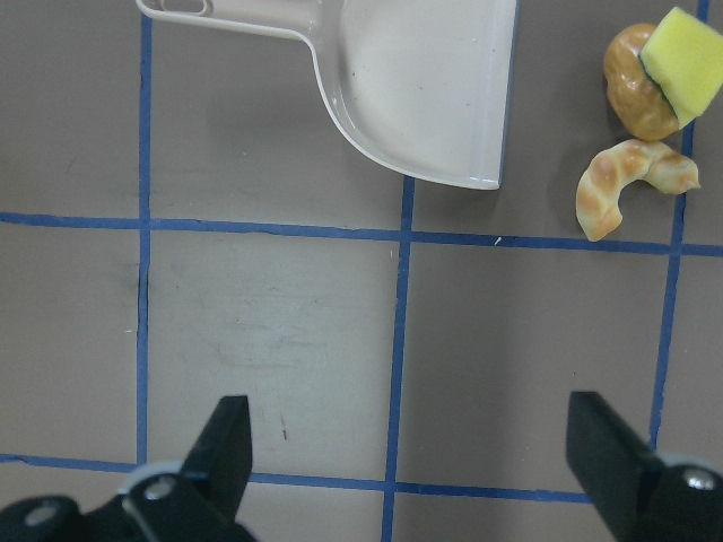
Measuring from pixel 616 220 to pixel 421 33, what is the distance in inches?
8.93

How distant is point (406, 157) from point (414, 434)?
0.827 ft

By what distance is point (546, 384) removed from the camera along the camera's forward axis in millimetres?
480

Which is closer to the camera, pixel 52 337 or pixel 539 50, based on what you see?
pixel 539 50

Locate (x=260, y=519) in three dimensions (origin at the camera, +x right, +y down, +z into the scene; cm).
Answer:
(-10.5, 23.9, 50.4)

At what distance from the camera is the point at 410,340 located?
1.577 feet

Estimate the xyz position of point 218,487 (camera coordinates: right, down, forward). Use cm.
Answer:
(-3.1, 4.5, 10.9)

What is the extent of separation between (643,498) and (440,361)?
0.379m

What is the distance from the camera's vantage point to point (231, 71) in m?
0.464

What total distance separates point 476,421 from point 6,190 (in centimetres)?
48.1

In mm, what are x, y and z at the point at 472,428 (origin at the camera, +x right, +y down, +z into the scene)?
(94, 146, 486)

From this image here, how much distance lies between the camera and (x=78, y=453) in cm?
50.5

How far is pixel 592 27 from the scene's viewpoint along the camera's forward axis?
0.449 m

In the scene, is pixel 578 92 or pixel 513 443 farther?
pixel 513 443

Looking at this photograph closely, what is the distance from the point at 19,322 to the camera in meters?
0.494

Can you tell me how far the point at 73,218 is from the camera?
1.581ft

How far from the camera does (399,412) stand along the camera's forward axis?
48.8 centimetres

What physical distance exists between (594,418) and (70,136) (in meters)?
0.501

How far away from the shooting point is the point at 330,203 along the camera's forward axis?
18.58 inches

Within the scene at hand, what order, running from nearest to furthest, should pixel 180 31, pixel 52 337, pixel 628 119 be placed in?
pixel 628 119, pixel 180 31, pixel 52 337

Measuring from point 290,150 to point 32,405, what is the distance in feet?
1.138

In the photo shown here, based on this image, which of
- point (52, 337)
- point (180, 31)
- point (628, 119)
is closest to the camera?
point (628, 119)

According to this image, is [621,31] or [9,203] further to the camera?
[9,203]
